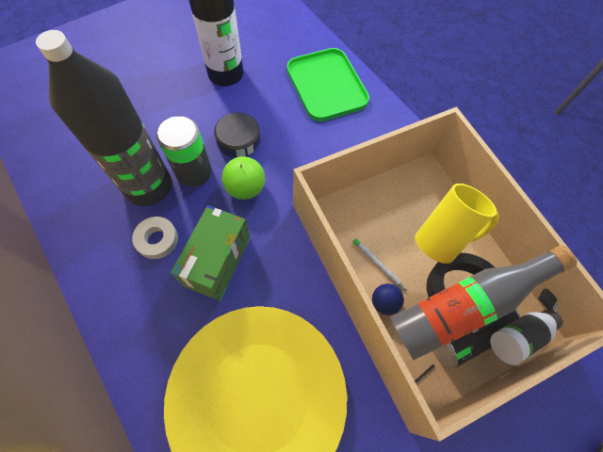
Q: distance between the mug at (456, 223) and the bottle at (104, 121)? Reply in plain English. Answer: That's roughly 18.6 in.
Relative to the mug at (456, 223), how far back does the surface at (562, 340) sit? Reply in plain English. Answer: Around 3.5 in deeper.
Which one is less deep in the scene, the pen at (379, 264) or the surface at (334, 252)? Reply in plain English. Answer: The surface at (334, 252) sits closer.
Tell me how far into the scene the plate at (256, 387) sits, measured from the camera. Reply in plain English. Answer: That's 22.1 in.
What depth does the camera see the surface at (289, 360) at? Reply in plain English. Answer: Estimated at 22.8 in.
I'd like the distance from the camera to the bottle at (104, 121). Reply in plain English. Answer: Approximately 19.1 in.
